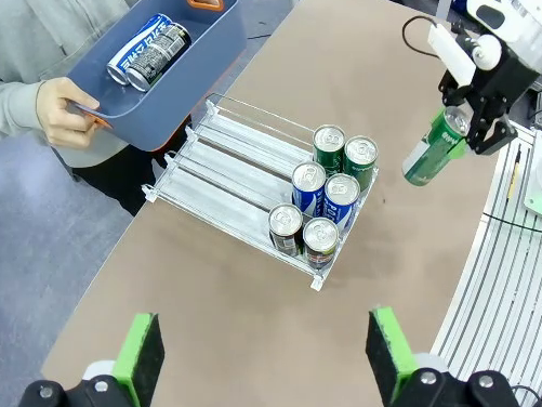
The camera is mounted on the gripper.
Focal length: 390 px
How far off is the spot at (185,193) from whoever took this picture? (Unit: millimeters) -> 739
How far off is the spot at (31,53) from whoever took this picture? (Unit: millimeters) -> 522
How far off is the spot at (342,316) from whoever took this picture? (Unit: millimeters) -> 626
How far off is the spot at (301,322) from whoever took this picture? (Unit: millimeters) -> 629
